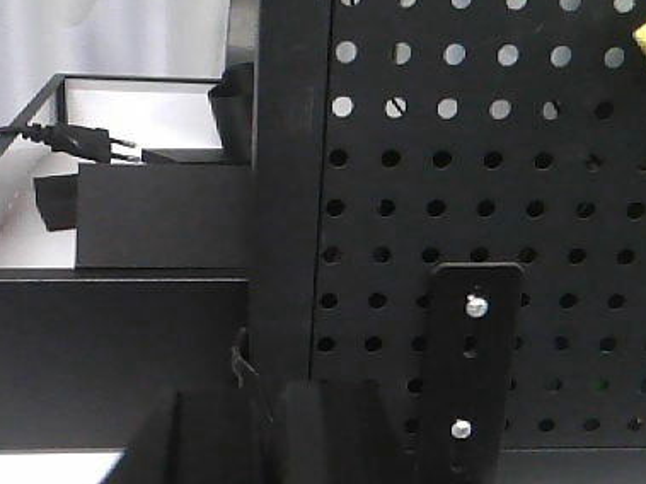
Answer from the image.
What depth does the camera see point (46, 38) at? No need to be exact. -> ~942 mm
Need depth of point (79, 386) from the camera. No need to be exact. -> ~308 mm
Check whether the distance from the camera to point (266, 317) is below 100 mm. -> Nope
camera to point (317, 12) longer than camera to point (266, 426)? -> Yep
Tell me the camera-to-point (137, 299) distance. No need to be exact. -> ~297 mm
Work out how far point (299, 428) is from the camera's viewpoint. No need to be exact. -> ~96 mm
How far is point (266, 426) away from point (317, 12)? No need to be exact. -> ~163 mm
